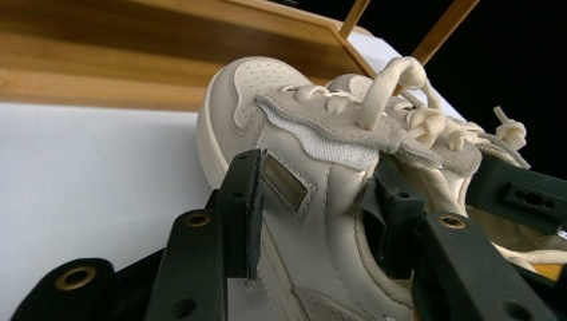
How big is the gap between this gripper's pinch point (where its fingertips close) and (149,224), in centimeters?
9.9

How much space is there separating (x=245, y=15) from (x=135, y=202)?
298mm

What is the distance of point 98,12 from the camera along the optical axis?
0.252 m

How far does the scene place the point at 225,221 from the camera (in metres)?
0.074

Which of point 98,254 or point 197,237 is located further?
point 98,254

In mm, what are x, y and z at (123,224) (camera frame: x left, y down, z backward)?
(85, 34, -153)

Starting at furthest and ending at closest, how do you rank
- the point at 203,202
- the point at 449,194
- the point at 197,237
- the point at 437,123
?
the point at 203,202 → the point at 437,123 → the point at 449,194 → the point at 197,237

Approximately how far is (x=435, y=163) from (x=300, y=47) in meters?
0.318

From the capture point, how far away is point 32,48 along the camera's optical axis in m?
0.197

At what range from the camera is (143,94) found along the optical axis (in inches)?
8.09

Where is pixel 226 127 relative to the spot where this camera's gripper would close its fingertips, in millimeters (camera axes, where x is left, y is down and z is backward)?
(35, -22, -18)

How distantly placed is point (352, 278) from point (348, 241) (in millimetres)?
11

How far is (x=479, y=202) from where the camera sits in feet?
0.387

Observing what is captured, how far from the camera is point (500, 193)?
11.1cm

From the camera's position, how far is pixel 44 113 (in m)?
0.176

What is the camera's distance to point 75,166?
0.162 metres

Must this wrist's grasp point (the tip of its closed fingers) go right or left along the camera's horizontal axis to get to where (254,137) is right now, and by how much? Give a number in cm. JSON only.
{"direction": "left", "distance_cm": 2.1}

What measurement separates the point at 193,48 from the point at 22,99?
14.3 cm

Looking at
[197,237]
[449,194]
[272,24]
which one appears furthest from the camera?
[272,24]

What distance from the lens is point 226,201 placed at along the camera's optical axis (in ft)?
0.239

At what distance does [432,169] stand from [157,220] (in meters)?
0.140

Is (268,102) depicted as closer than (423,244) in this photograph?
No

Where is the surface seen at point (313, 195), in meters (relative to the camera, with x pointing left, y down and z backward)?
(-0.009, 0.011, -0.090)

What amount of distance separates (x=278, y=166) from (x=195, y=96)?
0.504 feet

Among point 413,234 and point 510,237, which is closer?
point 413,234

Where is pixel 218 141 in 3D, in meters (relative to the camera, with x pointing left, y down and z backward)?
(0.030, -0.009, -0.135)

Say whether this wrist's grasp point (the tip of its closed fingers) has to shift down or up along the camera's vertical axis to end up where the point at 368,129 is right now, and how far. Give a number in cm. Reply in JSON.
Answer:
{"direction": "up", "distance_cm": 1.8}
